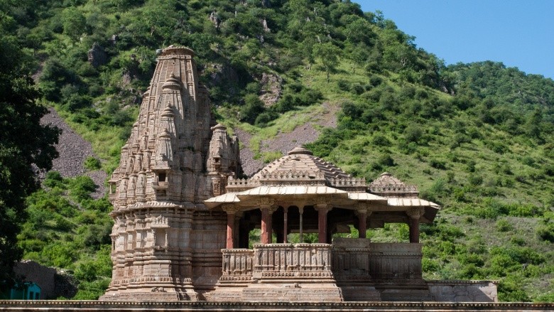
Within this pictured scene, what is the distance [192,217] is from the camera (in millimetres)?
31328

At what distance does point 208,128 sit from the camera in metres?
33.4

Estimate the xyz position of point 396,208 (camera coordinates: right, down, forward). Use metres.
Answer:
(4.00, 1.76, 30.56)

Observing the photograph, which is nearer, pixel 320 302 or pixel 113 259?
pixel 320 302

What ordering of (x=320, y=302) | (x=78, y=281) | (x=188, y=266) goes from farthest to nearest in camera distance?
(x=78, y=281) → (x=188, y=266) → (x=320, y=302)

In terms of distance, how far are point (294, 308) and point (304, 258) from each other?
2.90 meters

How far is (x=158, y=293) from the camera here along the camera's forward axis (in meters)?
29.7

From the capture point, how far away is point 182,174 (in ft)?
104

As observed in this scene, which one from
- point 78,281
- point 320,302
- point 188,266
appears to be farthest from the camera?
point 78,281

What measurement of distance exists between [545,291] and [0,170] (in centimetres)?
3865

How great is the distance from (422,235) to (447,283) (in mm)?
40655

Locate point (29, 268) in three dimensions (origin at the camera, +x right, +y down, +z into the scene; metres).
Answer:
(-12.80, 5.80, 47.28)

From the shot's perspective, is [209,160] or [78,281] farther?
[78,281]

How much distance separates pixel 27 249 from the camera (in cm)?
6369

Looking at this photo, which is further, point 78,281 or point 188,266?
point 78,281

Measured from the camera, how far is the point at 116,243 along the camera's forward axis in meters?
33.0

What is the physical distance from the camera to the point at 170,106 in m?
32.5

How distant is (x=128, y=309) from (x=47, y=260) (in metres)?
37.7

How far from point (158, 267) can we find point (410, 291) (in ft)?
27.2

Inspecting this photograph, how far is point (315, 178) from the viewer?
96.6ft

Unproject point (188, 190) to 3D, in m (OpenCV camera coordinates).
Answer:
(-3.04, 1.17, 31.48)

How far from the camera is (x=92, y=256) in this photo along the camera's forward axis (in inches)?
2596

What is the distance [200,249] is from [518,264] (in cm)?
3945
